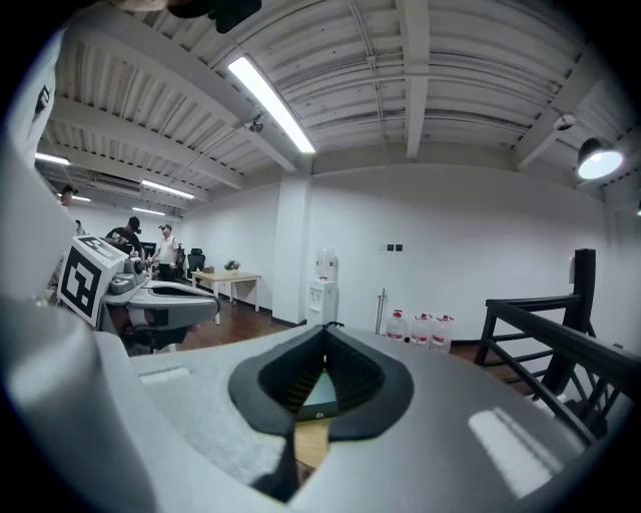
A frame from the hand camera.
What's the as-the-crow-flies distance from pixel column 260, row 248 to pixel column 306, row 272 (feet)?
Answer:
3.4 feet.
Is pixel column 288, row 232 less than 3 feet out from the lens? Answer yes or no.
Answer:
No.
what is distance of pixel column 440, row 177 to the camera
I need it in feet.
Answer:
5.3 feet.
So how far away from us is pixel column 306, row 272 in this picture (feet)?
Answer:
7.5 feet.
